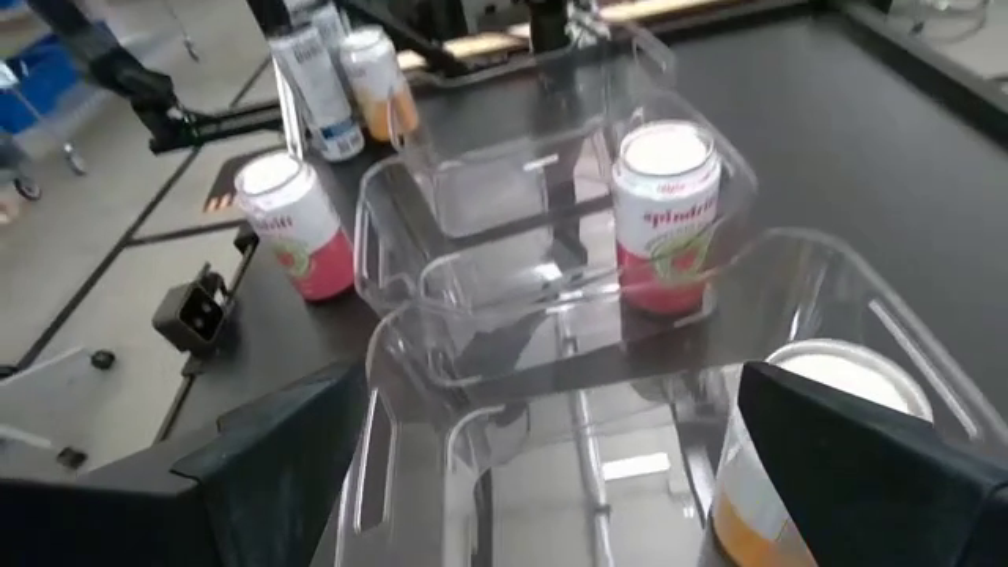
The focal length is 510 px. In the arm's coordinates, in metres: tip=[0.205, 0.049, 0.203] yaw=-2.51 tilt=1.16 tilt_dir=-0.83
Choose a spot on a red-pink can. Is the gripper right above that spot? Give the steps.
Red-pink can: pixel (285, 203)
Going straight down, the gripper lands: below the picture
Error right in the picture ≈ -0.206 m
Error up in the picture ≈ 0.254 m
Picture right, in the arm's axes = (cos(yaw), sin(yaw)) = (cos(-2.51), sin(-2.51)) = (-0.807, -0.590)
Picture up, in the arm's axes = (-sin(yaw), cos(yaw)) = (0.590, -0.807)
Move = error right · picture right + error up · picture up = -0.206 · (-0.807, -0.590) + 0.254 · (0.590, -0.807) = (0.316, -0.083) m
New position = tip + move = (0.205, 0.049) + (0.316, -0.083) = (0.521, -0.034) m
Distance to move = √(0.316² + (-0.083)²) = 0.327 m
Lined up (within 0.02 m)? 0.327 ≥ 0.02, so no
